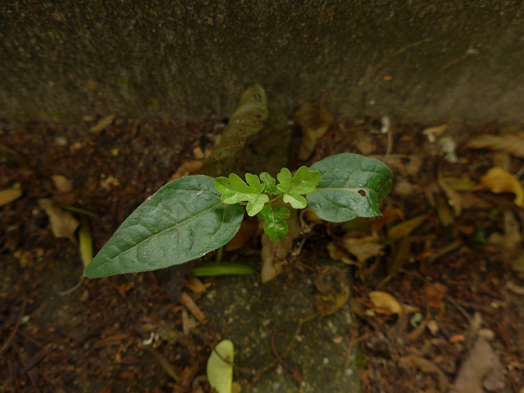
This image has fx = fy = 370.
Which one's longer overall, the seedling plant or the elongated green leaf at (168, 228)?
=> the seedling plant
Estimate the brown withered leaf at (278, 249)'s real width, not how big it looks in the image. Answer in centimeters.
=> about 1.5 centimeters
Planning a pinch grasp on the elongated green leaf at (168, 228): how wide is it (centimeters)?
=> about 2.8 centimeters
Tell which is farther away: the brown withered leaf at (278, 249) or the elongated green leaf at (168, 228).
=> the brown withered leaf
